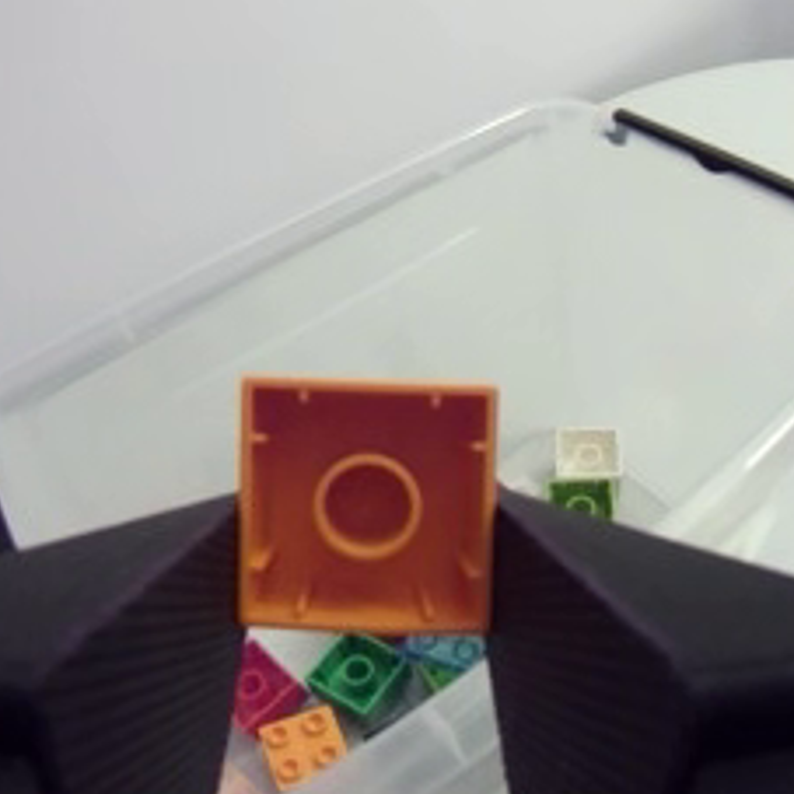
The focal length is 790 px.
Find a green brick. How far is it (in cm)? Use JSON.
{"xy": [362, 669], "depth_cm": 30.6}
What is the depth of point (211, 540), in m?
0.083
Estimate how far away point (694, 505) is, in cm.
16.6
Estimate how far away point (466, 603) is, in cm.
9.6
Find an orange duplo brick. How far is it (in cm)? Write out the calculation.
Position in the image: (369, 456)
Opposite edges: (365, 631), (370, 382)
Size in the image = sqrt((370 - 365)^2 + (631 - 382)^2) = 249 px
True size ≈ 3.2 cm
Distance from the camera = focal length * true size / size in the image = 790 * 3.2 / 249 = 10.2 cm
